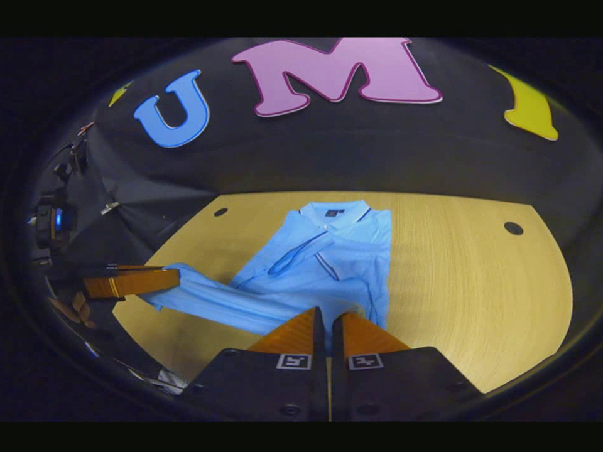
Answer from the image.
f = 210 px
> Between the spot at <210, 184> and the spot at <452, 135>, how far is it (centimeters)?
78.4 cm.
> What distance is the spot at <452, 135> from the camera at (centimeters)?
29.4 cm.
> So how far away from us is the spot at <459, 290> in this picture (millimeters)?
244 mm.
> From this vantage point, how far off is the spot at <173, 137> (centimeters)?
47.9 cm.
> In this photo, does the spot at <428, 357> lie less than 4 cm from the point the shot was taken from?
Nope.
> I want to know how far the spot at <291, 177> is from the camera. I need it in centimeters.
57.3 cm.
